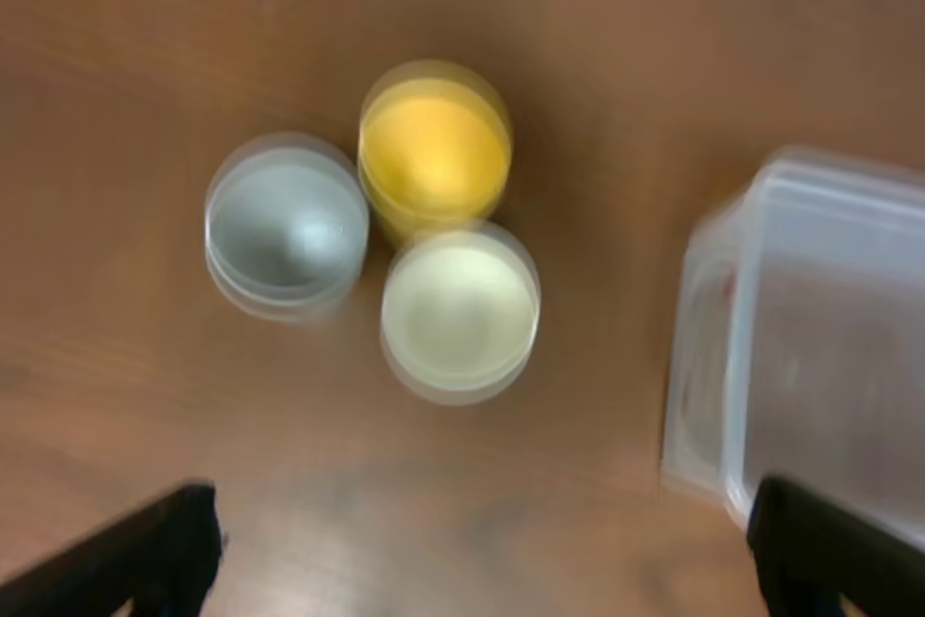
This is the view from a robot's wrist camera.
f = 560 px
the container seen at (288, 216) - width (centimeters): 7.7
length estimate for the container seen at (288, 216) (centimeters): 12.0
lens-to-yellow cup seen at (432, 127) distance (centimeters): 28.5
